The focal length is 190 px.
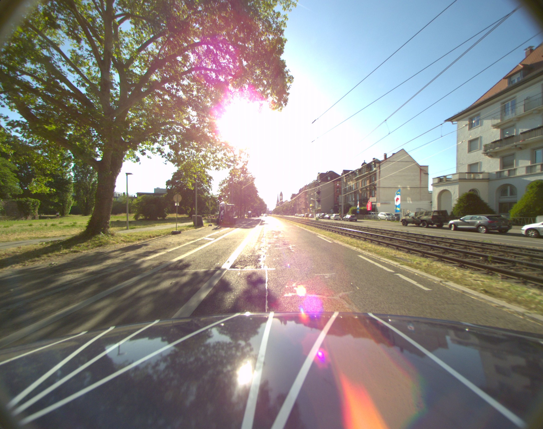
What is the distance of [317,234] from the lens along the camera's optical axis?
44.0 feet

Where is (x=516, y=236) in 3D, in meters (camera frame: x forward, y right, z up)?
(13.67, 17.47, -1.43)

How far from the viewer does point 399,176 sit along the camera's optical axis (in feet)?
163

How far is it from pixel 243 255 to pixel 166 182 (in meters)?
48.1

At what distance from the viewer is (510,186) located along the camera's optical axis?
901 inches

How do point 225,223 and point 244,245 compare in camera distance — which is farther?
point 225,223

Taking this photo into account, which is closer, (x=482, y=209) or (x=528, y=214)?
(x=528, y=214)

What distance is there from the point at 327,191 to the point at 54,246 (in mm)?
79247

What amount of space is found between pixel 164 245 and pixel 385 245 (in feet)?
36.6

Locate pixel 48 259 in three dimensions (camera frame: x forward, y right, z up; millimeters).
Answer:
(6340, -7463, -1428)

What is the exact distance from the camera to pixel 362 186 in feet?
184

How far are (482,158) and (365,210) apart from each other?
2583 cm

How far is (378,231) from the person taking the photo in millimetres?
14870

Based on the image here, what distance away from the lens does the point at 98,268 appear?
5855mm

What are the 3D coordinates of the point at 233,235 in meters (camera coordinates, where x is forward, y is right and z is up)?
(15.46, -3.15, -1.49)

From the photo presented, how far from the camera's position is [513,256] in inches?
265

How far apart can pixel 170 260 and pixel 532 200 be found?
28865mm

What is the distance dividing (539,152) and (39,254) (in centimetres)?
3994

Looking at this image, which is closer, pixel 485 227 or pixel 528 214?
pixel 485 227

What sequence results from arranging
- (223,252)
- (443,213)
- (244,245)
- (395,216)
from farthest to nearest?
(395,216)
(443,213)
(244,245)
(223,252)

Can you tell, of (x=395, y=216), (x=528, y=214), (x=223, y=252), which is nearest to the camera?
(x=223, y=252)

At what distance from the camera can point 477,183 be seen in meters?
24.8

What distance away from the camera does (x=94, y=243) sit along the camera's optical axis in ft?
27.1
